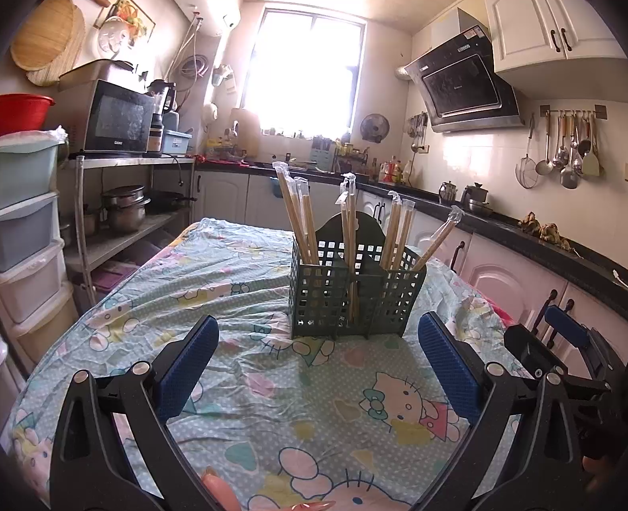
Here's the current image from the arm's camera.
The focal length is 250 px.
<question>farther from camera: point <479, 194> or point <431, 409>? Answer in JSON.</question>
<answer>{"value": "point <479, 194>"}</answer>
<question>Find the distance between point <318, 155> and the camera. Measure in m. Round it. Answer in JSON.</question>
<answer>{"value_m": 2.2}</answer>
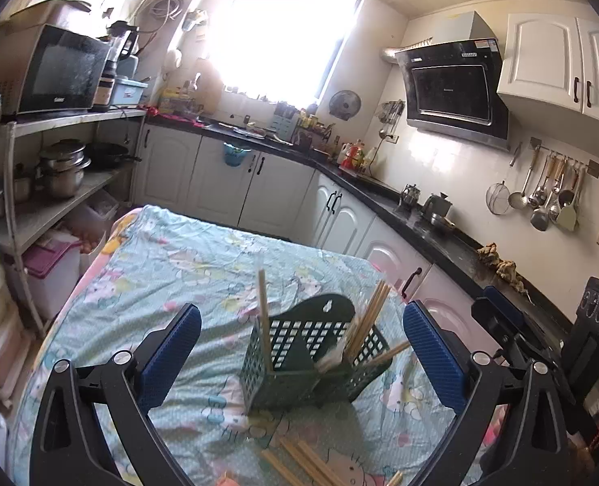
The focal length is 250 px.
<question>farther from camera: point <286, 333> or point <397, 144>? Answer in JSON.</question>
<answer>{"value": "point <397, 144>"}</answer>
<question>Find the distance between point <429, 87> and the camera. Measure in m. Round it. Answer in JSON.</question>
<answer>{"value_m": 1.2}</answer>
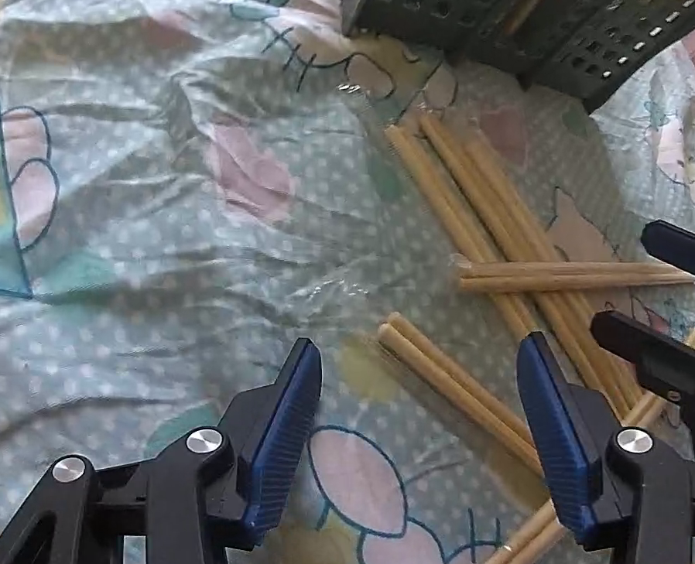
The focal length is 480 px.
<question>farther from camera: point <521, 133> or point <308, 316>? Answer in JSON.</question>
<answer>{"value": "point <521, 133>"}</answer>
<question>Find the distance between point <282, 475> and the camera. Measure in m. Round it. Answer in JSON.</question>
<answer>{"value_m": 0.1}</answer>
